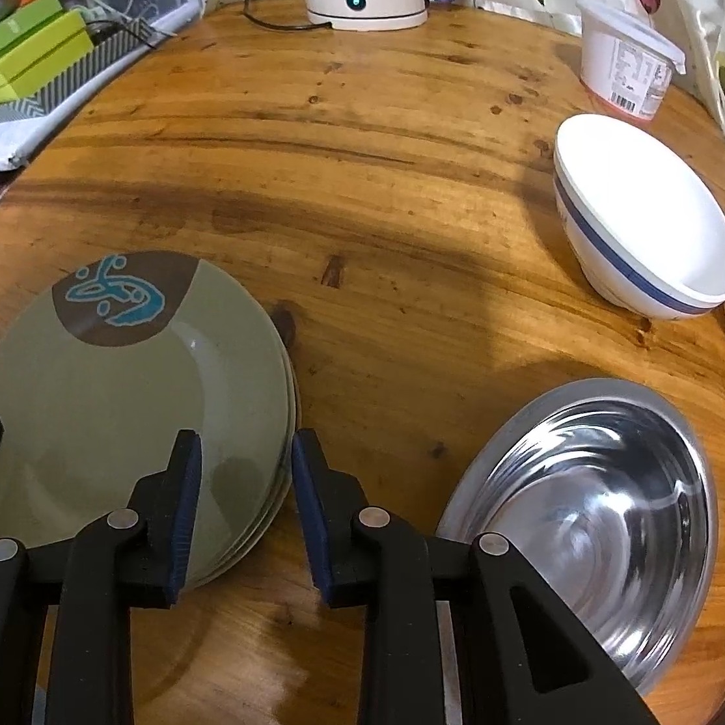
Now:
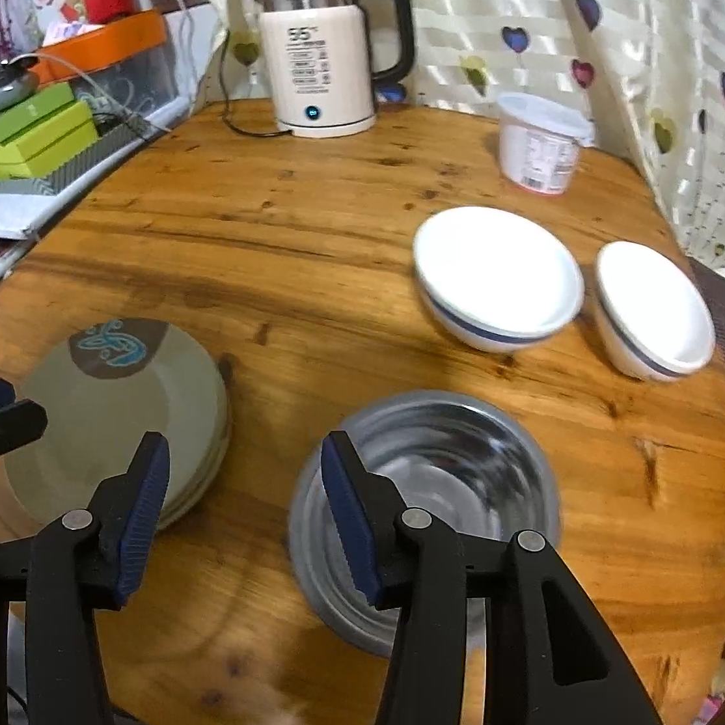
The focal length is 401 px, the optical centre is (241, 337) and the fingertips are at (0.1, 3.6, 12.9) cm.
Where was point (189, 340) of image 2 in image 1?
[227, 282]
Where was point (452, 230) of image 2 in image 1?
[593, 137]
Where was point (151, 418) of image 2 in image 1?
[177, 411]
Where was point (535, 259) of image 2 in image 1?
[676, 195]
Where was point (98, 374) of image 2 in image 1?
[96, 339]
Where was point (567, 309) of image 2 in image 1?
out of view
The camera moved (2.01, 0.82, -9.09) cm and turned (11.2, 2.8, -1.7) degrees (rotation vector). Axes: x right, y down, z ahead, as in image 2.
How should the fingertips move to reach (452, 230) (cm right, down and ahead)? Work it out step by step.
In image 1: (593, 137)
Lens distortion: too large to triangulate
Depth by eye: about 22.9 cm
Right of the camera: about 13.8 cm
Down from the camera: about -7.0 cm
Offset = (right, down, depth) - fingertips = (13.8, -7.0, 22.9) - (0.1, 3.6, 12.9) = (13.7, -10.6, 10.0) cm
Would closing now pinch that exact spot? no
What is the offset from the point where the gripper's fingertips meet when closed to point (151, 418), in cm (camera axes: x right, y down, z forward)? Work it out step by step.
In image 1: (177, 411)
Lens distortion: small
With the camera's turn undone = (177, 411) rotated by (-11.2, -2.8, 1.7) degrees = (149, 495)
Disparity in y = 495 - 418 = 77 px
Pixels from centre = 495 - 337 = 158 px
Depth = (focal length * move down - pixels from centre * move ahead) / disparity = (401 * 0.82 - 158 * (-9.09)) / 77 = (328.82 - (-1436.22)) / 77 = 1765.04 / 77 = 22.9 cm
Right of the camera: about -5.4 cm
Down from the camera: about 4.8 cm
Offset = (right, down, depth) - fingertips = (-5.4, 4.8, 22.9) - (0.1, 3.6, 12.9) = (-5.5, 1.2, 10.0) cm
Would closing now pinch that exact spot? no
